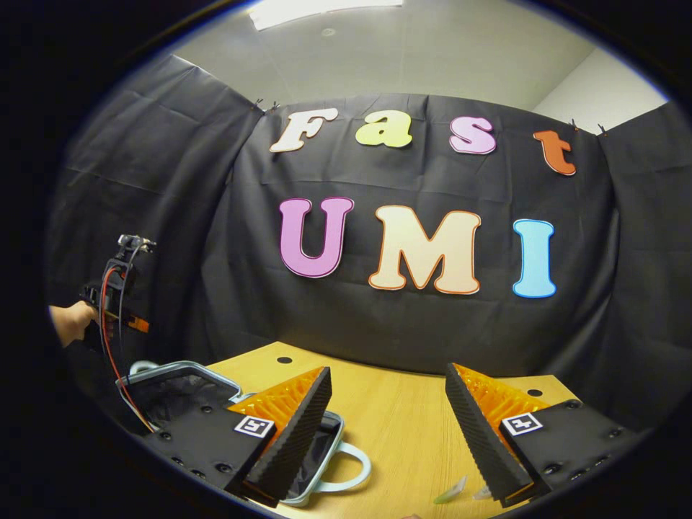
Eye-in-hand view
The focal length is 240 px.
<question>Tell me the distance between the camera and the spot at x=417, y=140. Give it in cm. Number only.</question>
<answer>78.7</answer>
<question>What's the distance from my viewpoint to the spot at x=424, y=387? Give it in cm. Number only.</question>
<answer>59.4</answer>
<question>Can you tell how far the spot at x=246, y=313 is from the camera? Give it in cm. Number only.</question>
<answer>93.9</answer>
